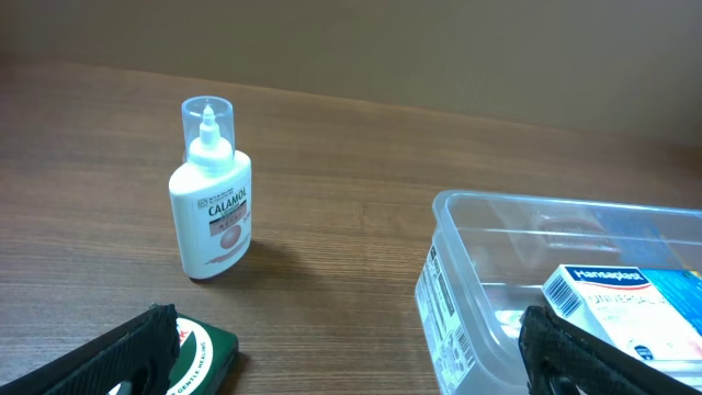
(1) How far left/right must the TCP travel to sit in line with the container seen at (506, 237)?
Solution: 5.0 inches right
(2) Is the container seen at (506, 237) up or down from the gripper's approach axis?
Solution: down
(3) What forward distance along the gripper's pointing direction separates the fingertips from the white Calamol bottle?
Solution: 5.5 inches
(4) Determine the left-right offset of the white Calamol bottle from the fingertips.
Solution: 3.5 inches left
